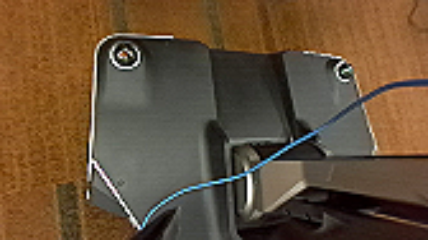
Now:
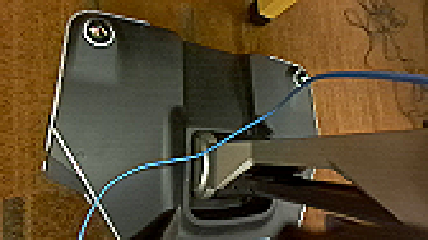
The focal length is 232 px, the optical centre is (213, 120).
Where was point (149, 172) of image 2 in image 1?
[191, 195]
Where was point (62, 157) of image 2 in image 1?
[103, 187]
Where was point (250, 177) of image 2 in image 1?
[303, 200]
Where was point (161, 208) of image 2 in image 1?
[207, 231]
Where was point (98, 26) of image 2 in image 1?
[123, 49]
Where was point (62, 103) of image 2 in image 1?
[97, 133]
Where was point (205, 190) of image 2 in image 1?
[251, 212]
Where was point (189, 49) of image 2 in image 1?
[217, 57]
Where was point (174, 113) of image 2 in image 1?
[209, 129]
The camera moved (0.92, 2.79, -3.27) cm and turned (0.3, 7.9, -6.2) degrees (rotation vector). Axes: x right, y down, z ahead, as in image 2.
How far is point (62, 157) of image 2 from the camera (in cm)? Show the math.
Match in image 1: (103, 187)
Lens distortion: small
Corrected for the turn = (103, 187) rotated by (-0.3, -7.9, 6.2) degrees = (53, 179)
Disparity in y = 179 - 157 = 22 px
Pixels from centre = 179 - 120 = 59 px
Depth = (focal length × move down - pixels from centre × move ahead) / disparity = (232 × 2.79 - 59 × (-3.27)) / 22 = (647.28 - (-192.93)) / 22 = 840.21 / 22 = 38.2 cm
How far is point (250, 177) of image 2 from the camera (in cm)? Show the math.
Match in image 1: (303, 200)
Lens distortion: small
Corrected for the turn = (303, 200) rotated by (-0.3, -7.9, 6.2) degrees = (259, 205)
Disparity in y = 205 - 177 = 28 px
Pixels from centre = 205 - 120 = 85 px
Depth = (focal length × move down - pixels from centre × move ahead) / disparity = (232 × 2.79 - 85 × (-3.27)) / 28 = (647.28 - (-277.95)) / 28 = 925.23 / 28 = 33.0 cm
